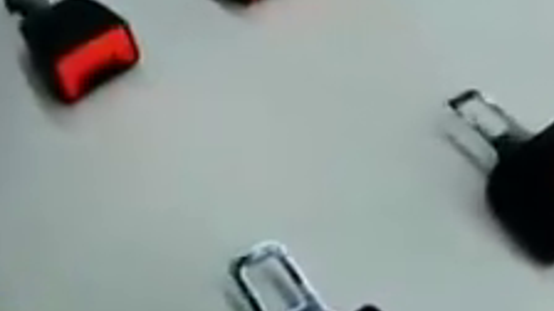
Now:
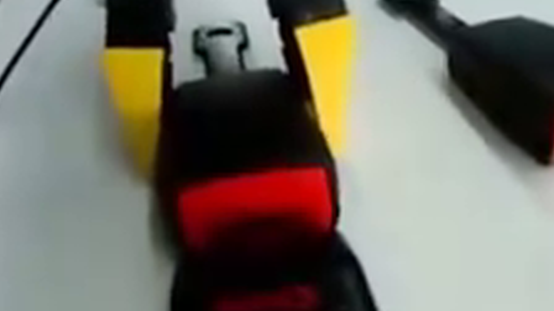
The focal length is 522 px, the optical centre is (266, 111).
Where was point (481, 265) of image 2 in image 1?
[212, 61]
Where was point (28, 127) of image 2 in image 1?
out of view
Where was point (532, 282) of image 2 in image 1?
[244, 63]
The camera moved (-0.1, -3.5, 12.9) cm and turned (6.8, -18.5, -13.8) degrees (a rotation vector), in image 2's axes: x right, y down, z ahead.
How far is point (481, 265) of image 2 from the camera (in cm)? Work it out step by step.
Match in image 1: (212, 61)
Lens distortion: too large to triangulate
Depth ~ 14.0 cm
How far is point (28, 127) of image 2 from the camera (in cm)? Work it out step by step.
Match in image 1: out of view, so can't triangulate
Depth ~ 22.1 cm
